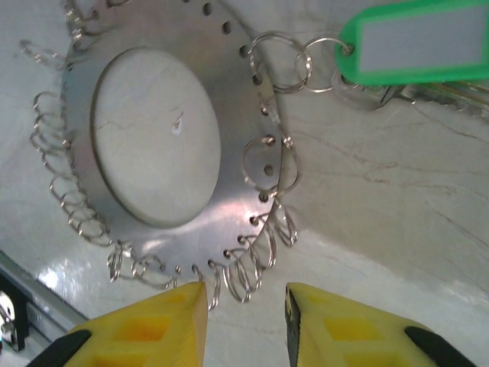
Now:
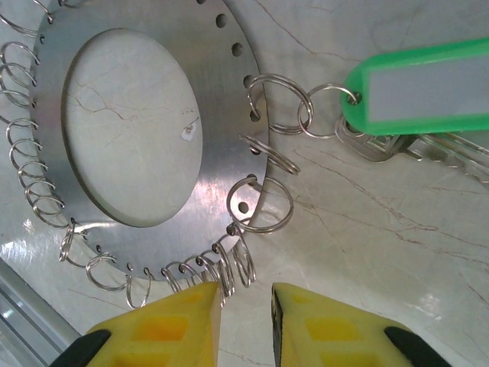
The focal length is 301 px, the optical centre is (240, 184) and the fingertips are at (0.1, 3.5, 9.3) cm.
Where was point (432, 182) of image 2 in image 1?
[383, 122]
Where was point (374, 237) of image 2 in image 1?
[345, 184]
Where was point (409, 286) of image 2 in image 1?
[385, 224]
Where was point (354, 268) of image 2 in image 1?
[336, 218]
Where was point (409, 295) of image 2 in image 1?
[388, 233]
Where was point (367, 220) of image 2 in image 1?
[337, 171]
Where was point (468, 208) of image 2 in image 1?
[418, 139]
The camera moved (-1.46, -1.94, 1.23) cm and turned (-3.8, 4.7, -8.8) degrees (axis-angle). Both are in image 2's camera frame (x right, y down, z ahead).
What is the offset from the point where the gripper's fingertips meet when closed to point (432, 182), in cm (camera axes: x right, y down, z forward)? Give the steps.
In image 1: (383, 122)
Lens distortion: small
Corrected for the turn = (383, 122) rotated by (3.8, -4.7, 8.8) degrees = (365, 124)
Disparity in x = 365 − 432 = -67 px
Pixels from centre = 365 − 240 = 125 px
Depth = (focal length × move right − pixels from centre × move ahead) / disparity = (301 × (-1.46) − 125 × 1.23) / (-67) = (-439.46 − 153.75) / (-67) = -593.21 / (-67) = 8.9 cm
Right of the camera = (x − centre x) × depth / focal length = (432 − 240) × 8.9 / 301 = 5.7 cm
Down from the camera = (y − centre y) × depth / focal length = (182 − 184) × 8.9 / 301 = -0.1 cm
Offset = (right, down, depth) − fingertips = (5.7, -0.1, 8.9) − (0.1, 3.5, 9.3) = (5.6, -3.6, -0.4) cm
Between the fingers? no
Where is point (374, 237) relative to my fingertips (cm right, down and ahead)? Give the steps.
In image 1: (345, 184)
Lens distortion: small
Corrected for the turn = (345, 184) rotated by (3.8, -4.7, 8.8) degrees = (318, 178)
Disparity in y = 178 − 237 = -59 px
Pixels from centre = 178 − 184 = -6 px
Depth = (focal length × move down − pixels from centre × move ahead) / disparity = (301 × (-1.94) − (-6) × 1.23) / (-59) = (-583.94 − (-7.38)) / (-59) = -576.56 / (-59) = 9.8 cm
Right of the camera = (x − centre x) × depth / focal length = (374 − 240) × 9.8 / 301 = 4.4 cm
Down from the camera = (y − centre y) × depth / focal length = (237 − 184) × 9.8 / 301 = 1.7 cm
Offset = (right, down, depth) − fingertips = (4.4, 1.7, 9.8) − (0.1, 3.5, 9.3) = (4.3, -1.8, 0.5) cm
Between the fingers? maybe
